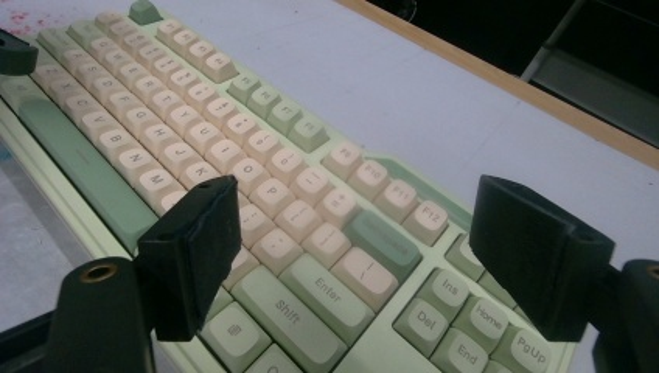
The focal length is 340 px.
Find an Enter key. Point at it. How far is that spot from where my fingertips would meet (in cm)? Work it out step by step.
Where the fingertips would meet: pixel (355, 212), depth ≈ 11.2 cm
Enter key: pixel (327, 292), depth ≈ 14.2 cm
Ahead = object depth - fingertip depth = 14.2 - 11.2 = 3.0 cm
Right of the fingertips ≈ -0.9 cm
Down from the fingertips ≈ 3.6 cm
Total distance = √(ahead² + right² + down²) = √(3.0² + (-0.9)² + 3.6²) = 4.8 cm
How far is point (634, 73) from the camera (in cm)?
124.4
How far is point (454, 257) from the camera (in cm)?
16.3
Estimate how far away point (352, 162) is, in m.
0.187
